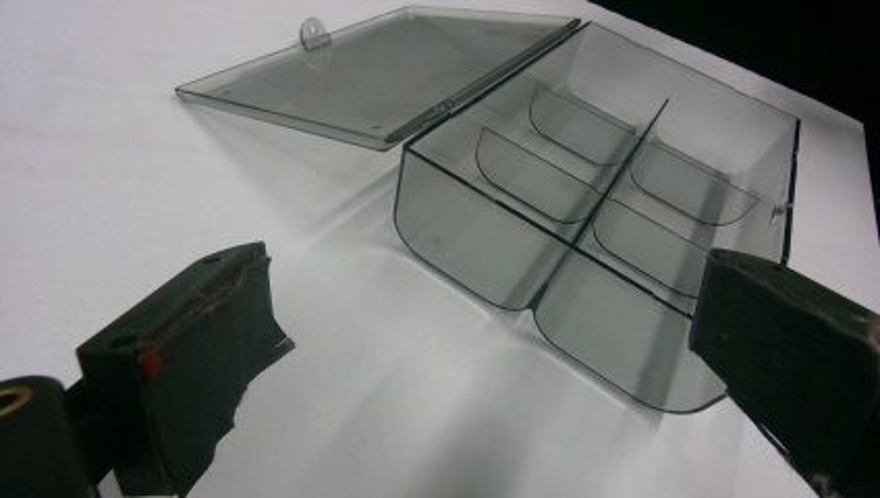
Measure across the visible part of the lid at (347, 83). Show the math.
Real size ≈ 15.3 cm
Endpoints: (195, 103), (529, 61)
Size in the image = √((529 - 195)² + (103 - 61)²) = 337 px
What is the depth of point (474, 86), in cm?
17.7
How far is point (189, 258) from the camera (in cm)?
15.3
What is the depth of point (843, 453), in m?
0.060
